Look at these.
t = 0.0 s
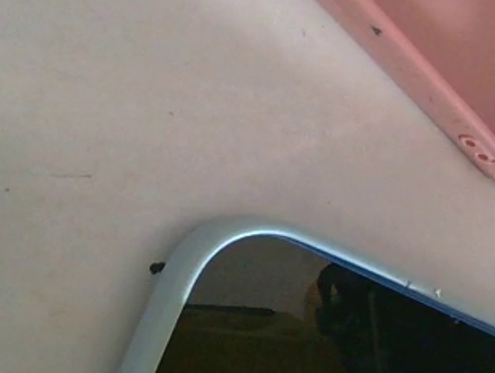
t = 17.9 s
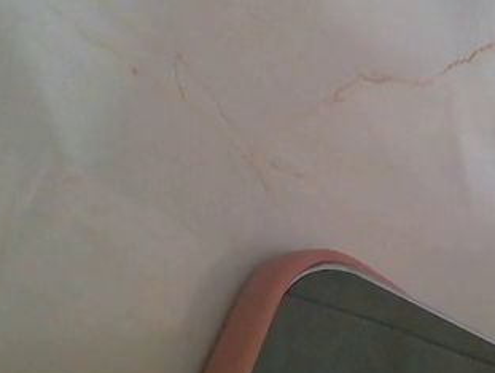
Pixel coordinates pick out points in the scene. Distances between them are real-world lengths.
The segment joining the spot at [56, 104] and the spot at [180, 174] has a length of 2.2 cm.
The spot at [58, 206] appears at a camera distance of 9.7 cm.
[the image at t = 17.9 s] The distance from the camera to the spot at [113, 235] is 10.1 cm.
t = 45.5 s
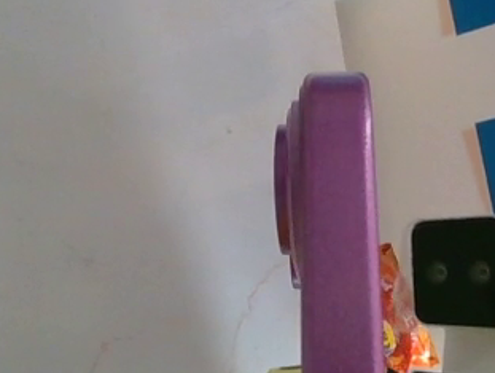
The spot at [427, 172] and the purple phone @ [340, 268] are 67.4 cm apart.
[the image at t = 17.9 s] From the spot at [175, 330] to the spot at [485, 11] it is 11.7 cm.
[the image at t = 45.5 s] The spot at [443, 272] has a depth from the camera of 22.9 cm.
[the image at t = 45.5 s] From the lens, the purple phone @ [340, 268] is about 5.9 cm away.
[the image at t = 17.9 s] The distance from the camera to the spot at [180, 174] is 10.8 cm.
